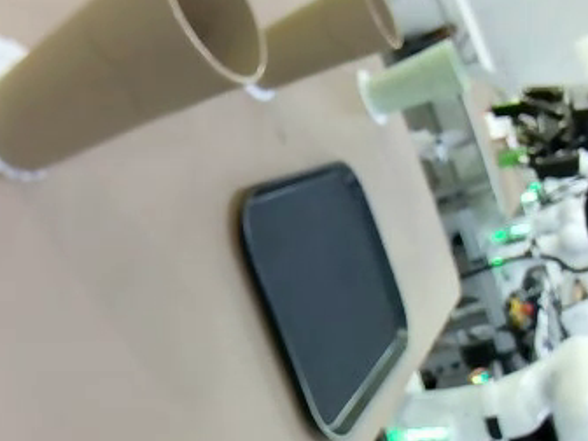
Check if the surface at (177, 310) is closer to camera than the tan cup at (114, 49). No
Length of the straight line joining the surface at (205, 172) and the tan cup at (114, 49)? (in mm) Roughly 265 mm.
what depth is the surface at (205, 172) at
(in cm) 55.7 cm or so.
